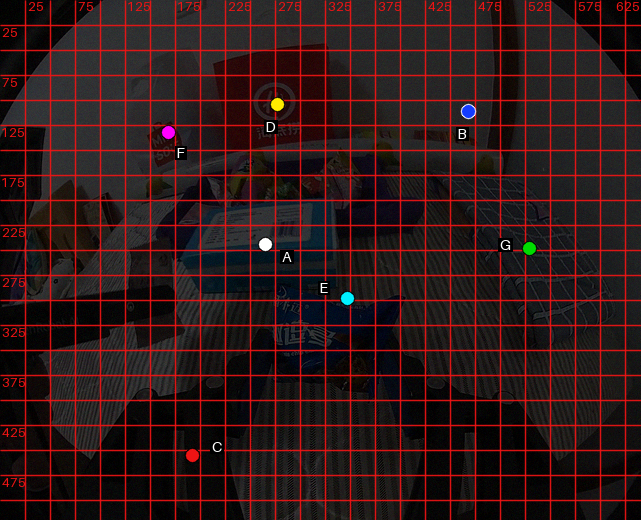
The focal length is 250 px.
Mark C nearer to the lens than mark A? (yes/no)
Yes.
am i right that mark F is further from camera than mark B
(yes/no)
No.
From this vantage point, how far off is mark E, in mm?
241 millimeters.
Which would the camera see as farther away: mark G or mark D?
Mark D.
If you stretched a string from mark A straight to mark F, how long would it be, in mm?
428 millimeters.
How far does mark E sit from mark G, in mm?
246 millimeters.
